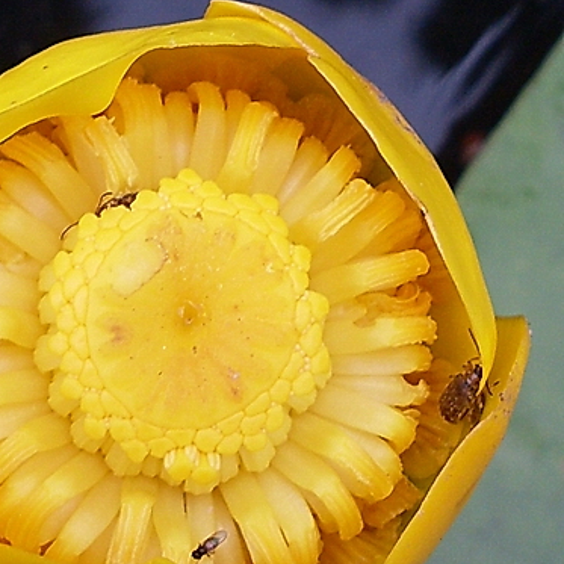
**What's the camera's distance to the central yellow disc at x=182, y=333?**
roughly 11.8 centimetres

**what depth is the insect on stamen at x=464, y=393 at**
roughly 12.1 centimetres

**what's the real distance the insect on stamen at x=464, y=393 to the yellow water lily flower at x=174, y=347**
roughly 1.8 centimetres

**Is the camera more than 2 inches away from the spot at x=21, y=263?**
yes

